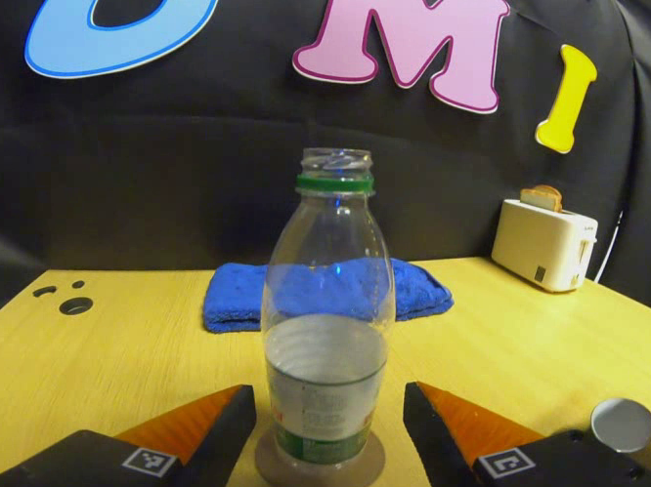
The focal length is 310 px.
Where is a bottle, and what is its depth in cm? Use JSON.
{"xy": [329, 308], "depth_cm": 11.1}
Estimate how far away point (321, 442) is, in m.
0.125
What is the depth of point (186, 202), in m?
0.351
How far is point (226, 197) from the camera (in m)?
0.363
